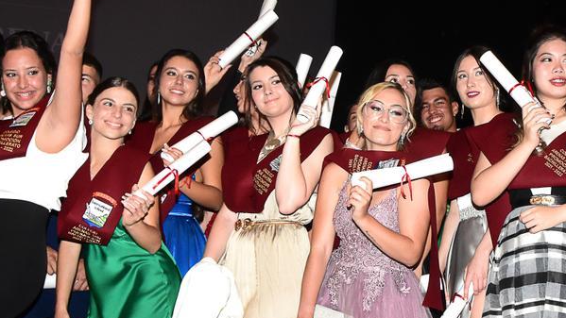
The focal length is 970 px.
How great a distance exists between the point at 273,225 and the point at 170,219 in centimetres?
50

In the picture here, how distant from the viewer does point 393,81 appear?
3.71m

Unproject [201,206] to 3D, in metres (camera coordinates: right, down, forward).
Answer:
(-0.30, 0.18, 3.73)

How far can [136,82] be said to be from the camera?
554 centimetres

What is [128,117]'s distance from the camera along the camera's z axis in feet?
11.1

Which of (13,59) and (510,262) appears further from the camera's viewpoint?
(13,59)

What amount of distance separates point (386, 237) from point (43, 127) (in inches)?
46.8

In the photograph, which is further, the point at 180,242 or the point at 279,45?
the point at 279,45

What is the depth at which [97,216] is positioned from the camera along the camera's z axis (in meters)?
3.12

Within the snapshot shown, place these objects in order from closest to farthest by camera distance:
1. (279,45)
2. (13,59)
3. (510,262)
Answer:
(510,262), (13,59), (279,45)

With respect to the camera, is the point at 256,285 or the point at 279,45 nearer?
the point at 256,285

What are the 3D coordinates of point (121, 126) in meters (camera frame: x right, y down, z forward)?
(-0.55, -0.11, 3.37)

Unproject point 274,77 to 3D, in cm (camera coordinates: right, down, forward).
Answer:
(-3, -30, 358)

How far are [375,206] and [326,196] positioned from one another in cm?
17

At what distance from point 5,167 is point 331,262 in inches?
42.7

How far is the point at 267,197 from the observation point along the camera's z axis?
344 cm

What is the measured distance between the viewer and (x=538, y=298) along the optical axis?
9.05 feet

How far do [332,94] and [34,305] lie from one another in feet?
4.76

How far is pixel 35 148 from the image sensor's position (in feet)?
10.7

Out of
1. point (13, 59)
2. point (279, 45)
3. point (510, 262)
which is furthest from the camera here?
point (279, 45)

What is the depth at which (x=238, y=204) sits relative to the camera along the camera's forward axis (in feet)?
11.4

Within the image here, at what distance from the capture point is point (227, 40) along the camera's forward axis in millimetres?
5679

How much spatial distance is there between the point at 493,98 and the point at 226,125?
106 cm
